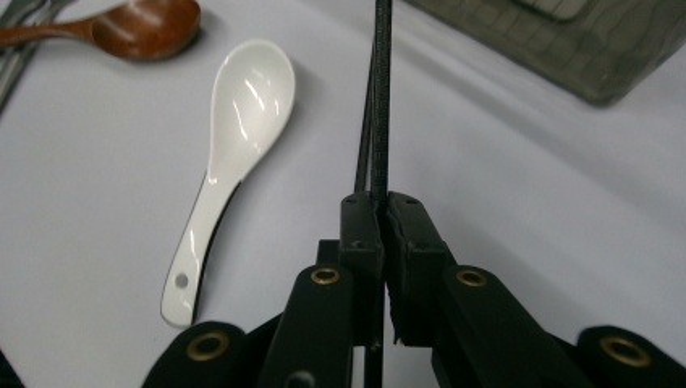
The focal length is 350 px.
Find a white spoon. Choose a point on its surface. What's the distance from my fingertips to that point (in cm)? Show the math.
Where the fingertips would meet: at (370, 214), depth ≈ 11.2 cm
White spoon: at (253, 94), depth ≈ 16.7 cm
Ahead = object depth − fingertip depth = 16.7 − 11.2 = 5.5 cm
Right of the fingertips ≈ -5.2 cm
Down from the fingertips ≈ -5.4 cm
Total distance = √(ahead² + right² + down²) = √(5.5² + (-5.2)² + (-5.4)²) = 9.3 cm
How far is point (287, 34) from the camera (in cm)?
19.4
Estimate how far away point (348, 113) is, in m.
0.173
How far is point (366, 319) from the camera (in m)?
0.075
